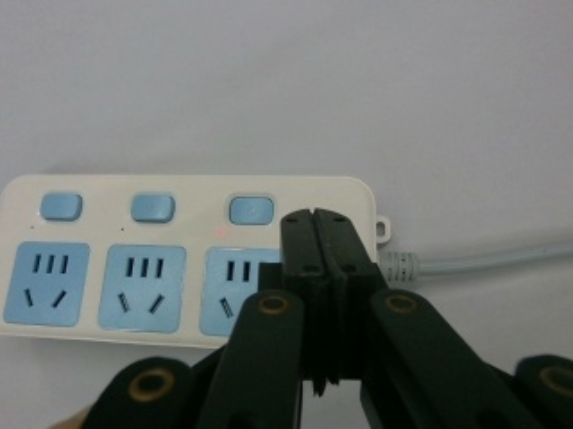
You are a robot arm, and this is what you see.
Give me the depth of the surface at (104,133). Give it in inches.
8

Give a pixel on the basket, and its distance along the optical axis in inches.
No basket visible.

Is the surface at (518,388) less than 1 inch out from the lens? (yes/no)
No.

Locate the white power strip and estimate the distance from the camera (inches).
(171,269), 6 inches

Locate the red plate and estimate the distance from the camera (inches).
Not in the image.

